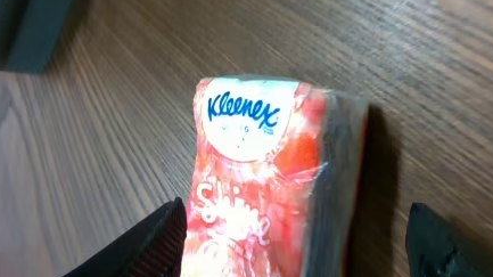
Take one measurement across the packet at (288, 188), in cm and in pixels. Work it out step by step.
Physical span ≈ 5.2 cm
Edges: (193, 181), (354, 194)
Apparent span = sqrt((354 - 193)^2 + (194 - 181)^2) = 162 px
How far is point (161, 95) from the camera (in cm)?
19.3
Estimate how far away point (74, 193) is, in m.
0.24
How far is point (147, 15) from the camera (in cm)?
21.2
